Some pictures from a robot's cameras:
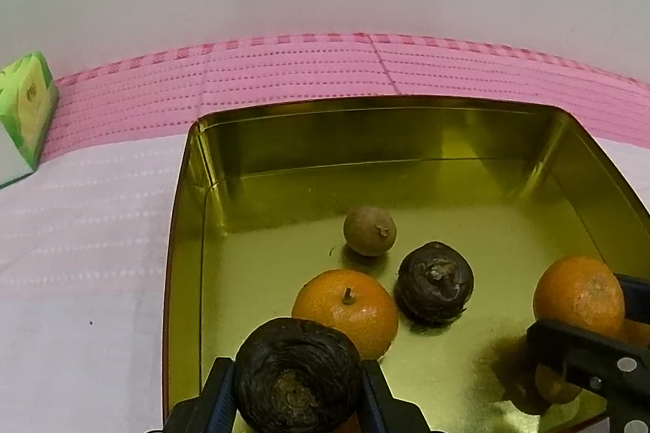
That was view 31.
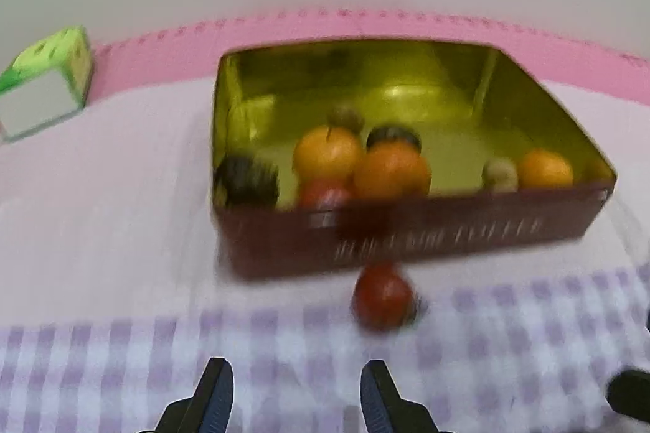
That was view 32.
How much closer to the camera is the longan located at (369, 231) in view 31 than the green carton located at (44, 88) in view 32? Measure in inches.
4.3 inches

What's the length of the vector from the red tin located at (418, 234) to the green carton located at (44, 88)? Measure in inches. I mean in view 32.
13.9 inches

